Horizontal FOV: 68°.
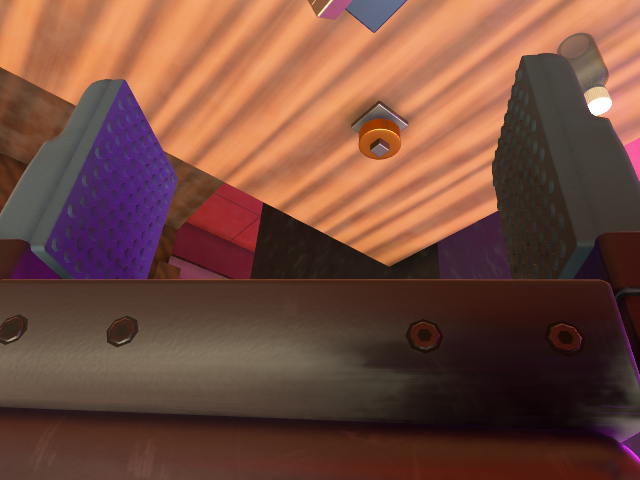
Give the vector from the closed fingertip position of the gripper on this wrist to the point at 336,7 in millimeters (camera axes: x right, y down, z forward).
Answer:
(13, -151, 240)

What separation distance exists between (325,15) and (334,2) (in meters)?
0.014

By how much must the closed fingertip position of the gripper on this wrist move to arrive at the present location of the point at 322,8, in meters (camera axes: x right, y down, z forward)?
(0.002, -0.148, 0.235)

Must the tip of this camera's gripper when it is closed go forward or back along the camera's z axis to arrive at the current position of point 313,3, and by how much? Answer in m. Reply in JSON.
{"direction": "forward", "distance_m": 0.240}

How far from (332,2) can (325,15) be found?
0.045 feet

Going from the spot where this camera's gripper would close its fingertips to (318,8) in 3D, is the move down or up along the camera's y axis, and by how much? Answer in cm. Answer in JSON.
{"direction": "up", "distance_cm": 14.9}

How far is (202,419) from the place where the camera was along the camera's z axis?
0.062 meters

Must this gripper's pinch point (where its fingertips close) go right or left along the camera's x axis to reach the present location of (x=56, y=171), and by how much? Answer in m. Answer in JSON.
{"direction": "left", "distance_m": 0.056}

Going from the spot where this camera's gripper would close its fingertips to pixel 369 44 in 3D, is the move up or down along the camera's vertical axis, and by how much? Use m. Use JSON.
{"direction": "up", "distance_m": 0.181}

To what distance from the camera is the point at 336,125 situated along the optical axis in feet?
1.989

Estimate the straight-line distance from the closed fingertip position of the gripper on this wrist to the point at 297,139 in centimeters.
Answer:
51.5

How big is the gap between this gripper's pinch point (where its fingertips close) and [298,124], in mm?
497

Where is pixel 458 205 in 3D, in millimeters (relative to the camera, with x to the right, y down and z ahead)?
(213, -53, 723)

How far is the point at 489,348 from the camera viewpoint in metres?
0.061

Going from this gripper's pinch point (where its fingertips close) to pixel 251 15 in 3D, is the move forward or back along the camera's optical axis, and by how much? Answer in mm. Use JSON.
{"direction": "forward", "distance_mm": 363}

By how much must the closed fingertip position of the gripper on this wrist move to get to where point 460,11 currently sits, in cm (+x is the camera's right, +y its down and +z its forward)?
(14.1, -19.9, 34.5)

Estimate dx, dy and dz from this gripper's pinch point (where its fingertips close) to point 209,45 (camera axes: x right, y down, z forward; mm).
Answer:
(-123, -185, 395)

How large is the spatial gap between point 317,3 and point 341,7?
20mm

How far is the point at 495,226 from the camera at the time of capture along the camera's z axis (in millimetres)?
1014

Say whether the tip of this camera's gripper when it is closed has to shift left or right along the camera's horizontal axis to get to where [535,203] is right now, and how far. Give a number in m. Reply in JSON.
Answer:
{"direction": "right", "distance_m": 0.044}
